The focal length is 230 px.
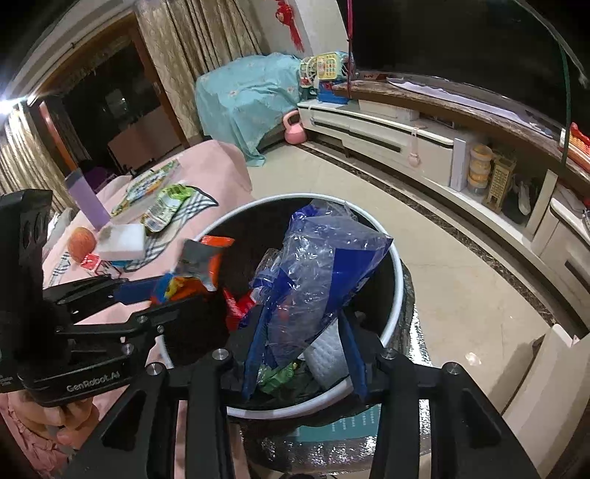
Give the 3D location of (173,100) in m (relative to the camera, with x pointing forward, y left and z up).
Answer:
(1.640, 1.281, 1.543)

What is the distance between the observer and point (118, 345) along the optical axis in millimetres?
79

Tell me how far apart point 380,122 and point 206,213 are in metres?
0.908

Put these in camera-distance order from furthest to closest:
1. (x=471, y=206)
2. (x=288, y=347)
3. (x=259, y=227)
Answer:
(x=471, y=206) → (x=259, y=227) → (x=288, y=347)

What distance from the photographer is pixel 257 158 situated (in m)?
1.518

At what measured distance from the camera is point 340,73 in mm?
995

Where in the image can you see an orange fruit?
[82, 239]

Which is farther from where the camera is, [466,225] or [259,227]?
[466,225]

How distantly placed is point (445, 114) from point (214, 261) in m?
0.853

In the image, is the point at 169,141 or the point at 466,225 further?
the point at 169,141

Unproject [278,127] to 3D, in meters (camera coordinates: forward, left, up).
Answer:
(1.501, 0.156, 0.934)

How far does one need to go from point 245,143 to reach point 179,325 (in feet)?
5.242

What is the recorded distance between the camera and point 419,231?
30.78 inches

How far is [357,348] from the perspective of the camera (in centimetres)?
8.3

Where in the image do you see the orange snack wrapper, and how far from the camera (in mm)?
(201, 263), 154 mm

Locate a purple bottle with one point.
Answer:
(86, 200)

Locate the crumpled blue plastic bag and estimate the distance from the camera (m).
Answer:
[320,265], 0.102 m

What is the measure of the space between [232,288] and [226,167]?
1.030ft

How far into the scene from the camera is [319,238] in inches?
4.27

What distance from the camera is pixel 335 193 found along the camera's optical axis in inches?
42.14

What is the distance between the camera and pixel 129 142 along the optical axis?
8.404 feet
